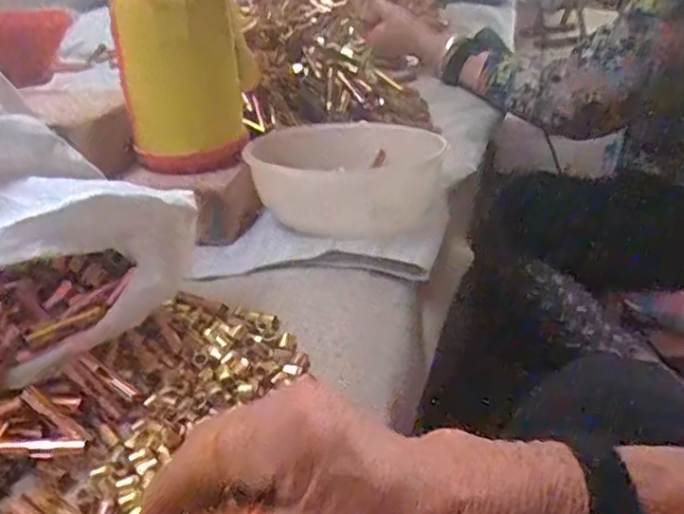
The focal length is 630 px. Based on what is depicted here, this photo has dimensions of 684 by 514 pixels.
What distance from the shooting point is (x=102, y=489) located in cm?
31.0

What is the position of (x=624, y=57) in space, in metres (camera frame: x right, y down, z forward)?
(0.289, -0.204, 0.645)

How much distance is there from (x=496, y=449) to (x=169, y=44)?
353mm

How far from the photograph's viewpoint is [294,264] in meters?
0.45

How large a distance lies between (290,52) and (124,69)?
8.37 inches

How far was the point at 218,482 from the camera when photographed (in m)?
0.23

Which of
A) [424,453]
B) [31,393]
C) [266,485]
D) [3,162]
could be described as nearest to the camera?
[266,485]

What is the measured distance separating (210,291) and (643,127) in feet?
1.83

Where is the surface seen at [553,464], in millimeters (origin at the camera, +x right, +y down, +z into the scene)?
(86, 84, 255)

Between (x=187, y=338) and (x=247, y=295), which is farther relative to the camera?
(x=247, y=295)

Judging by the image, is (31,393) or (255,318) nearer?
(31,393)

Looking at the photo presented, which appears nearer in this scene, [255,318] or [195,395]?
[195,395]

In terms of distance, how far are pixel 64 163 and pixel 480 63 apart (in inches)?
18.91

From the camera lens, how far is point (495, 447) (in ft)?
0.89

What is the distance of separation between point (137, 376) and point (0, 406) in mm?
72

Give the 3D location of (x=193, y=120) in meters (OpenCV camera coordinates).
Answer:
(-0.115, -0.105, 0.489)

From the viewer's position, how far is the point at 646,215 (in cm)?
87.3

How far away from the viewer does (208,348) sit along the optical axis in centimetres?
38.0

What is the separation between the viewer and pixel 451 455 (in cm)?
25.5

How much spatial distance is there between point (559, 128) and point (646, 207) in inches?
8.03

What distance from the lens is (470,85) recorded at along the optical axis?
0.75 m

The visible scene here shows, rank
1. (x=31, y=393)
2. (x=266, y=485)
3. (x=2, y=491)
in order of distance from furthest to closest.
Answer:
(x=31, y=393), (x=2, y=491), (x=266, y=485)

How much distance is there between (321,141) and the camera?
21.32 inches
